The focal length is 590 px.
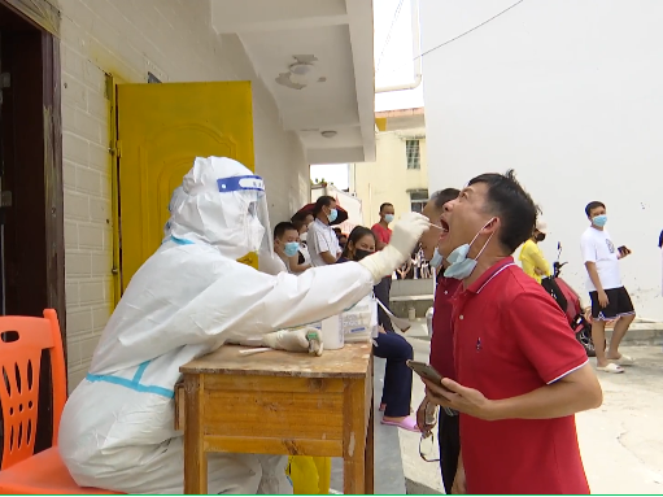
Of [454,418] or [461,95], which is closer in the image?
[454,418]

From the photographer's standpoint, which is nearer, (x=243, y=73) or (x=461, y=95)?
(x=243, y=73)

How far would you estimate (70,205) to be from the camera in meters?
2.60

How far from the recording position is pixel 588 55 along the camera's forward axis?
9132mm

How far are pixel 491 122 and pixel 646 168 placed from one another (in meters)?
2.31

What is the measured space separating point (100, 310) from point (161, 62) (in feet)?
5.55

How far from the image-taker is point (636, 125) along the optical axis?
8987 mm

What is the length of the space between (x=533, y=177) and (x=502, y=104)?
1.22m

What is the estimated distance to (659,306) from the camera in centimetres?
902

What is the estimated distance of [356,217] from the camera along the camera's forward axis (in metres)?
18.0

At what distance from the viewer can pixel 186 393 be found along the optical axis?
150cm

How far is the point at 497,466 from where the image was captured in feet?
4.76

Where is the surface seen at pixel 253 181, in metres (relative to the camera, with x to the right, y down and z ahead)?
(-0.27, -0.23, 2.00)

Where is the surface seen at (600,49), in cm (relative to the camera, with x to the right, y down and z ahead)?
(399, -296, 909)

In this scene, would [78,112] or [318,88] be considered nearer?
[78,112]

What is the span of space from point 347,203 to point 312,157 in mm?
4582

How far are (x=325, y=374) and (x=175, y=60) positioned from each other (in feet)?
10.4

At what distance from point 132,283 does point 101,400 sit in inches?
13.6

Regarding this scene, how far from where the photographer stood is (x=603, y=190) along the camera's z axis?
9033mm

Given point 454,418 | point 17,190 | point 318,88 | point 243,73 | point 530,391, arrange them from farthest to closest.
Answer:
point 318,88 → point 243,73 → point 17,190 → point 454,418 → point 530,391

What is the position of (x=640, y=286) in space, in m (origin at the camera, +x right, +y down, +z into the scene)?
(4.55, 0.56, 9.05)

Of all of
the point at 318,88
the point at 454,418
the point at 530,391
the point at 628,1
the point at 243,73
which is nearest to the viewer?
the point at 530,391

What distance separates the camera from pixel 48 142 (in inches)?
95.4
